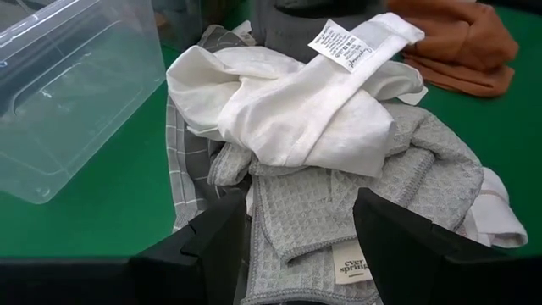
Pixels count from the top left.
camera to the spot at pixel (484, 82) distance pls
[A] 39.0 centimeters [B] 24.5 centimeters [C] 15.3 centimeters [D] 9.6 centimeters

[A]

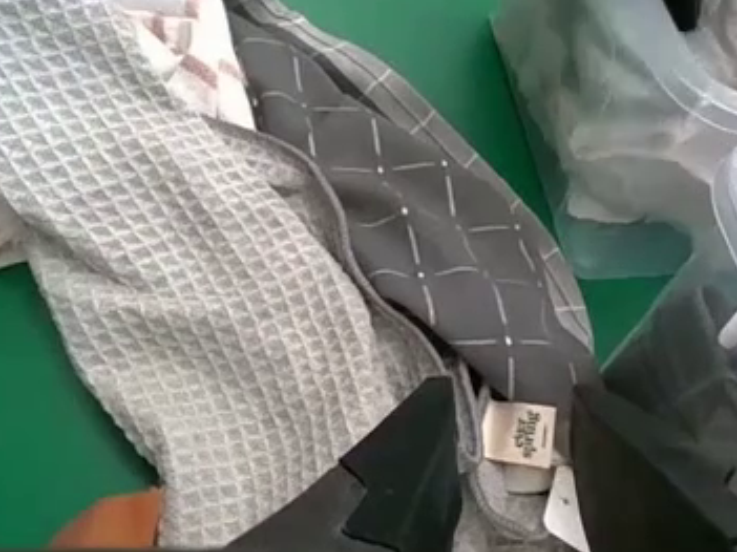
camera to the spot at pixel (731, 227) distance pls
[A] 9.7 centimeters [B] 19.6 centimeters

[B]

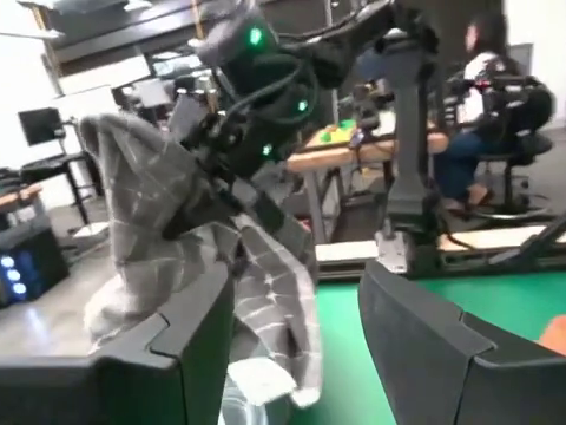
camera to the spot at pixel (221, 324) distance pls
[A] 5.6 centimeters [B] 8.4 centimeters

[B]

